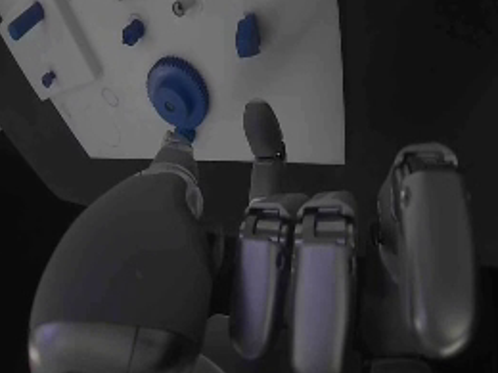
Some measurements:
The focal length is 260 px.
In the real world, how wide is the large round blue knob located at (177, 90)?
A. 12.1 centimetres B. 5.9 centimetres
B. 5.9 centimetres
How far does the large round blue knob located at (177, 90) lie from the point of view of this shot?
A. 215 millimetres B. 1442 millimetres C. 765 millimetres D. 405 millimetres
A. 215 millimetres
